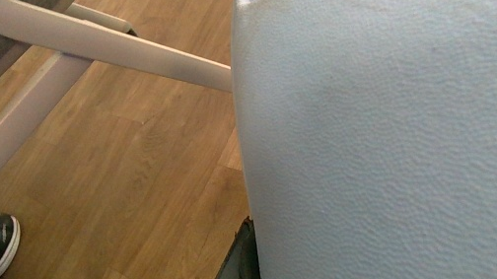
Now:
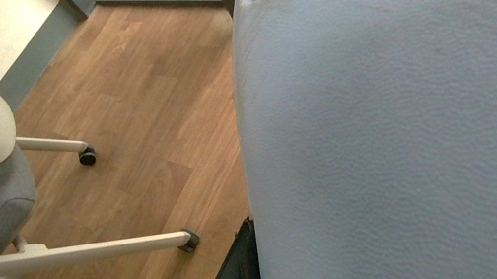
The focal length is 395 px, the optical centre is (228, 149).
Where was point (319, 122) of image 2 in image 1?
moved
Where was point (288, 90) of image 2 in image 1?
moved
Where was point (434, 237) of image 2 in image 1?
moved
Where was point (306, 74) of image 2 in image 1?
moved
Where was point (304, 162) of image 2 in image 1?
moved
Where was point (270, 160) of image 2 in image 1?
moved
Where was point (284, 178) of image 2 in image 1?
moved
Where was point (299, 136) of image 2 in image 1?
moved
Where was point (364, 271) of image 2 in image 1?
moved
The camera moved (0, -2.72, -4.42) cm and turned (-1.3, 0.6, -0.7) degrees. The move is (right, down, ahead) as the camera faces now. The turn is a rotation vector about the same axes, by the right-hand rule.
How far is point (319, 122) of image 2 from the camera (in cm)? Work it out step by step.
Match in image 1: it moved, so can't triangulate
Estimated depth ≈ 6.3 cm
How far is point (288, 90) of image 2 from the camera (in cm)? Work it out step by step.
Match in image 1: it moved, so can't triangulate
Estimated depth ≈ 6.5 cm
